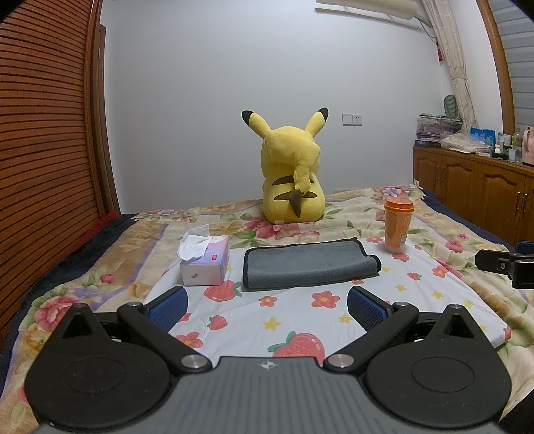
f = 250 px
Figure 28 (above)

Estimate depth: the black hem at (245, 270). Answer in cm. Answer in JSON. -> {"answer_cm": 53.2}
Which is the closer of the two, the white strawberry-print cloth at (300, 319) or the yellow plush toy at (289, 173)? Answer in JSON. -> {"answer": "white strawberry-print cloth"}
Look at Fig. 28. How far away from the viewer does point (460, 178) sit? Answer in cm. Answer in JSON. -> {"answer_cm": 127.7}
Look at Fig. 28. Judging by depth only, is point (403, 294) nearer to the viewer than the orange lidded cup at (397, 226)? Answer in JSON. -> {"answer": true}
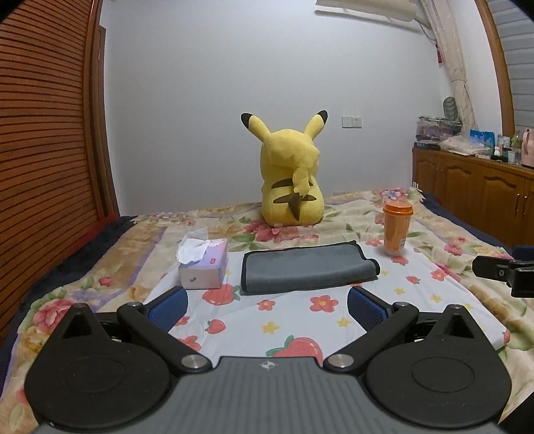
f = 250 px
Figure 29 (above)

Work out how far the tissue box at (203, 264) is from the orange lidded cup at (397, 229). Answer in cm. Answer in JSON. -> {"answer_cm": 46.4}
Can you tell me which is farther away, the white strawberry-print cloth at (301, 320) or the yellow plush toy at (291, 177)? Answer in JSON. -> {"answer": "yellow plush toy"}
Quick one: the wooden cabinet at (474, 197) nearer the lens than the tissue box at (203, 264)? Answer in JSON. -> {"answer": false}
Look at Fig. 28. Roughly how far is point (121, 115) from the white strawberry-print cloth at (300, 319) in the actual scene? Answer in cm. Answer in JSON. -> {"answer_cm": 200.1}
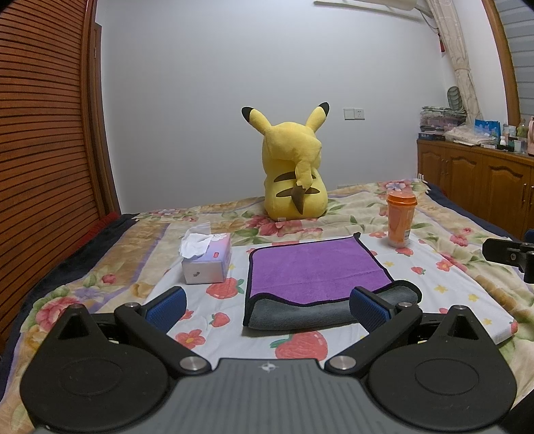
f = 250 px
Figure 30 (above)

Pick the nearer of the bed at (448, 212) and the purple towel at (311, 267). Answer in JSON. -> {"answer": "purple towel"}
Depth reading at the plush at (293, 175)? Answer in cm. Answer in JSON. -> {"answer_cm": 86.9}
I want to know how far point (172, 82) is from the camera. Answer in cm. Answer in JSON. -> {"answer_cm": 160.5}
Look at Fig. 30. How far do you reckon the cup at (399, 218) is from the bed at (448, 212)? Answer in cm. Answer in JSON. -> {"answer_cm": 45.8}
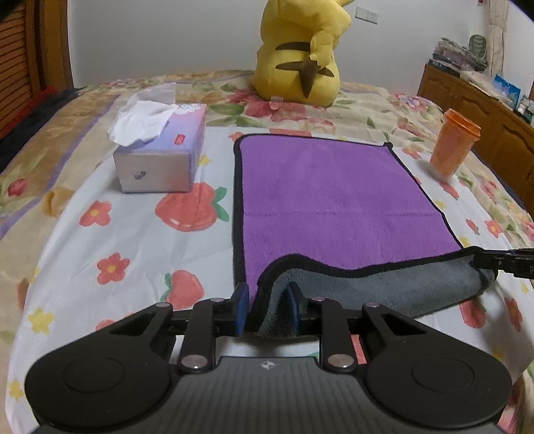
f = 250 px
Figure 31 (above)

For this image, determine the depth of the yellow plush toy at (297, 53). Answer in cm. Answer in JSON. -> {"answer_cm": 48.5}
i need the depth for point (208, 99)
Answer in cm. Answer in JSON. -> {"answer_cm": 55.8}
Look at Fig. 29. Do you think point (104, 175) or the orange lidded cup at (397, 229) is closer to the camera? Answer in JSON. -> {"answer": "orange lidded cup at (397, 229)"}
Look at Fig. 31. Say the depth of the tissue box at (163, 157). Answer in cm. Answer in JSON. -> {"answer_cm": 23.2}
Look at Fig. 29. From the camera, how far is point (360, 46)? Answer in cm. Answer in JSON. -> {"answer_cm": 149.7}
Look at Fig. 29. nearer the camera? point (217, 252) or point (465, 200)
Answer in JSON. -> {"answer": "point (217, 252)"}
